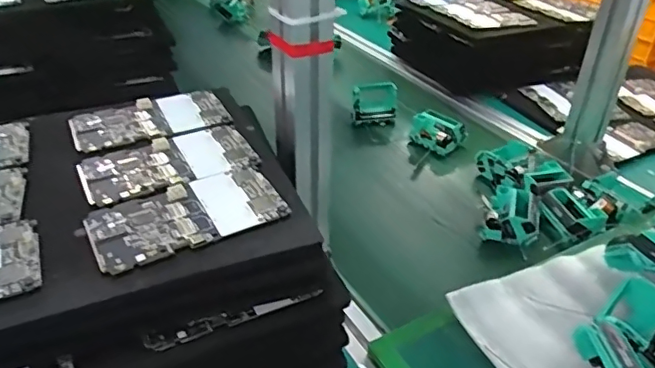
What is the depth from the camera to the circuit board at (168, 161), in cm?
44.3
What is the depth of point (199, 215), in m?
0.389
